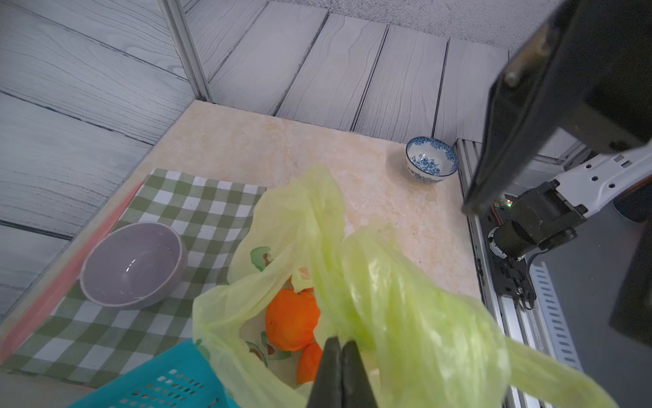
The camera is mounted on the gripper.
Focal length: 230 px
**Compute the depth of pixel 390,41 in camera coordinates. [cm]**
Approximately 49.7 cm.

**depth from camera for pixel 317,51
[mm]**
518 mm or so.

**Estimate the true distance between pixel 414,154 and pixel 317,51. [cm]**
Close to 31.3 cm.

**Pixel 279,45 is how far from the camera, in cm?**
Its depth is about 51.7 cm.

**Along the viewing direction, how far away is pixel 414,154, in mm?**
It's roughly 531 mm from the lens.

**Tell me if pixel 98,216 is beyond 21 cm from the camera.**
yes

